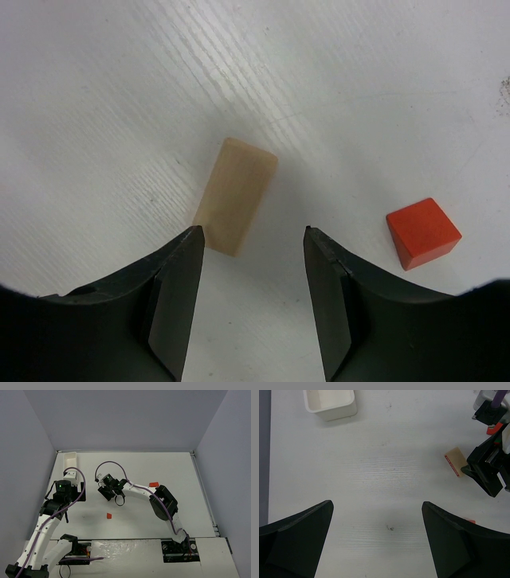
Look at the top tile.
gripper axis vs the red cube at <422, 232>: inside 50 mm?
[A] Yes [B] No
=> B
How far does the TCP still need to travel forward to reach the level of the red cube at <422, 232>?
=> 1.4 cm.
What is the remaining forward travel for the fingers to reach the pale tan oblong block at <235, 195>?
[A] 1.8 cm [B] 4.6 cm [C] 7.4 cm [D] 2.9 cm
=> D
